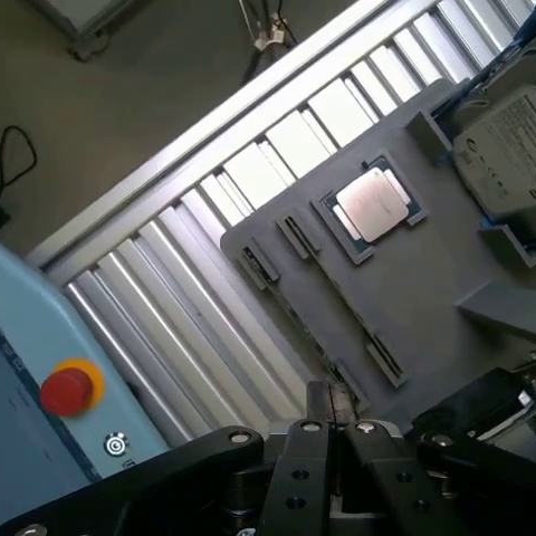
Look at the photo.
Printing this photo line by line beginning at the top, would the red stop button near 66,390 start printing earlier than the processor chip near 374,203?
No

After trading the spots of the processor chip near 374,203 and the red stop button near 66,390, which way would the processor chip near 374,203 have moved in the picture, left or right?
Left

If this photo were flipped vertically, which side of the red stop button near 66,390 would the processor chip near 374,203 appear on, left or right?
Right

